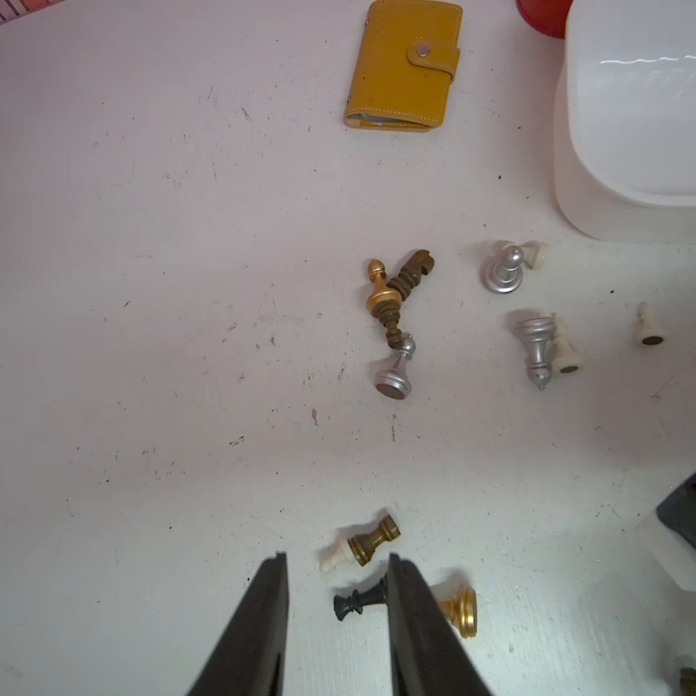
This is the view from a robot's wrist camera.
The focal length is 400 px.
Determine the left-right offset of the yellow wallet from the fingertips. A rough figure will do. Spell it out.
right by six centimetres
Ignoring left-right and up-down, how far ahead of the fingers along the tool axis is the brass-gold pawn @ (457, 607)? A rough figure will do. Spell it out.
eight centimetres
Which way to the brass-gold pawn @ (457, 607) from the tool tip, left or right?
right
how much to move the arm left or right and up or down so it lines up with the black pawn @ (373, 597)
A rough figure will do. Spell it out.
right by two centimetres, then down by fifteen centimetres
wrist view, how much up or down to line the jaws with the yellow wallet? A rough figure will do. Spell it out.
up by fourteen centimetres
